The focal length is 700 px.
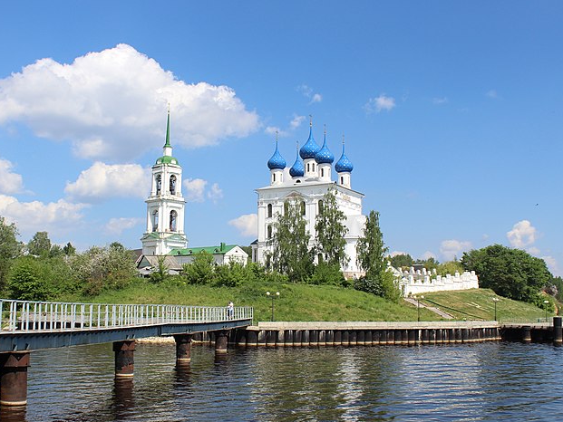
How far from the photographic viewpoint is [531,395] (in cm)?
3768

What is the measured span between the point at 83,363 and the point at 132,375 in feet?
29.9

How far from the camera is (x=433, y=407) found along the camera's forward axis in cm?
3269

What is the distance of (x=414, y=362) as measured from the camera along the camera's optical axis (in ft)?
175

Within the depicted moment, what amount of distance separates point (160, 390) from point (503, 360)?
31462 mm

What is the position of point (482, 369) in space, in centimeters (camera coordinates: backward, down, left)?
(-4902, 1095, -1378)

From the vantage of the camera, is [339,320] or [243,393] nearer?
[243,393]

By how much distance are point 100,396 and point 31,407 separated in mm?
4883

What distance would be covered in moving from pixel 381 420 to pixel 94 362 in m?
26.4

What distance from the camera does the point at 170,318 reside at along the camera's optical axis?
48.1 m

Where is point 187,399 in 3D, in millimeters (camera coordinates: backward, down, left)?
(-33616, 9156, 4568)

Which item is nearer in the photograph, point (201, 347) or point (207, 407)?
point (207, 407)

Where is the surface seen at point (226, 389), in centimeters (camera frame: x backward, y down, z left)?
(-3716, 955, 296)

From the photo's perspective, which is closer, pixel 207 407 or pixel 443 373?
pixel 207 407

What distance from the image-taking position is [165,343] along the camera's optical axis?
218 feet

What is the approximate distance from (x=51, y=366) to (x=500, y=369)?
31028 millimetres

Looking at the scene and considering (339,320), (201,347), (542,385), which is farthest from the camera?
(339,320)

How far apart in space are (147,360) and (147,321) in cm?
984

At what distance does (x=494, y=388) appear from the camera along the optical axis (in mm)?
39563

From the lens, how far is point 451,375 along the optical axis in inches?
1783

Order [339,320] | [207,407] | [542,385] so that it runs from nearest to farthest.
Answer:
[207,407], [542,385], [339,320]

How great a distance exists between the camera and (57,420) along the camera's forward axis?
26.9 meters

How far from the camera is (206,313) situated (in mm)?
57033
